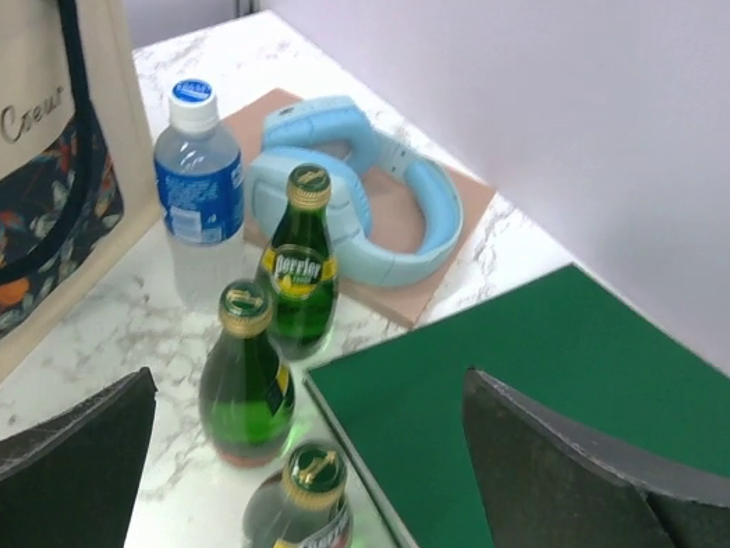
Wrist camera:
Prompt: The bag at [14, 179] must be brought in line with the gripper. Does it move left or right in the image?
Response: right

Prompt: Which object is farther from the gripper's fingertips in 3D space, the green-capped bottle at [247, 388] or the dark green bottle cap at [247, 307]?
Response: green-capped bottle

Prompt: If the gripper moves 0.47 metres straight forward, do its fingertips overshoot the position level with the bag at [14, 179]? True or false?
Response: True

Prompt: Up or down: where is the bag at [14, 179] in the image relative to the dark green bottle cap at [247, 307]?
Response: up

